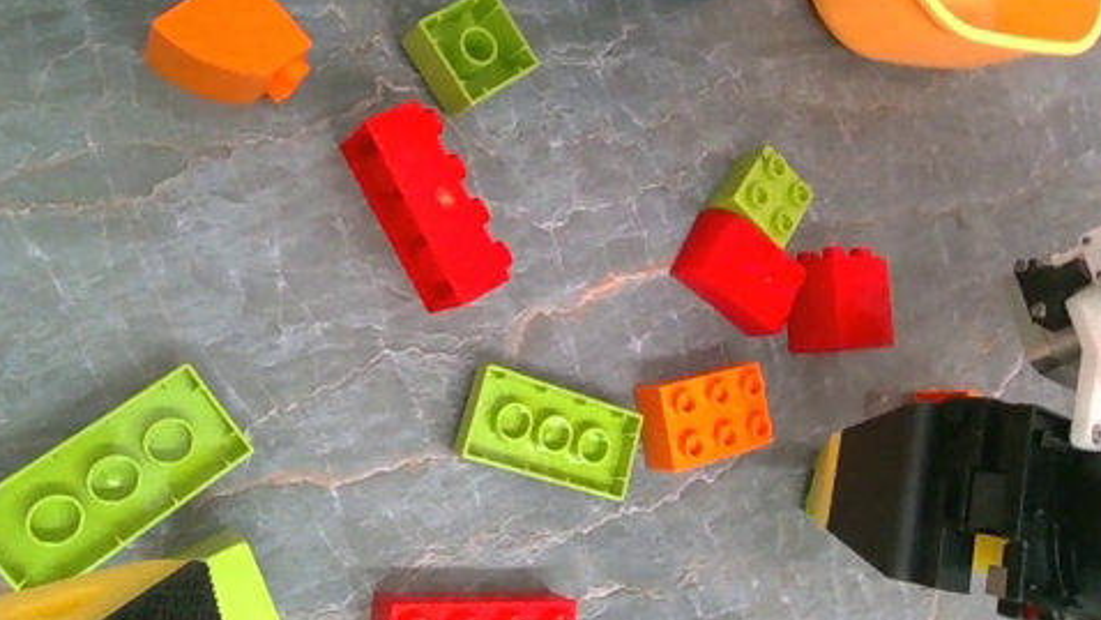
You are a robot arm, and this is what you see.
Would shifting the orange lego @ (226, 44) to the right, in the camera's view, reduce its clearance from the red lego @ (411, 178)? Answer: yes
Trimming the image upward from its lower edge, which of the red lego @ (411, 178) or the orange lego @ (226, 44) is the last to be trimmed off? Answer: the orange lego
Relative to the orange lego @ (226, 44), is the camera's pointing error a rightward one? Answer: yes
